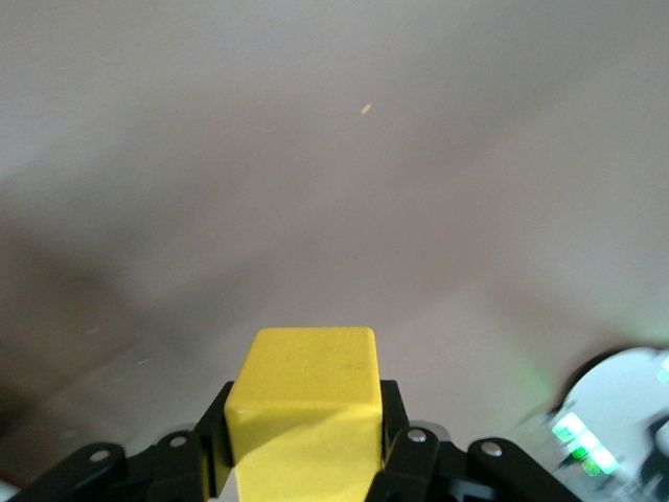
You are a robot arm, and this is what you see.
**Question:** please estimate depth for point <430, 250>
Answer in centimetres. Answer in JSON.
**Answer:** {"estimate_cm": 39.9}

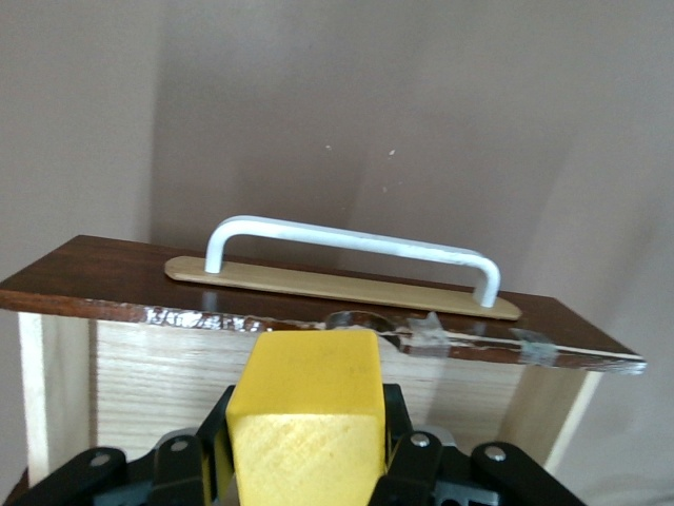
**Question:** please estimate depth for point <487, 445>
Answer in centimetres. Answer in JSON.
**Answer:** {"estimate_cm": 10.9}

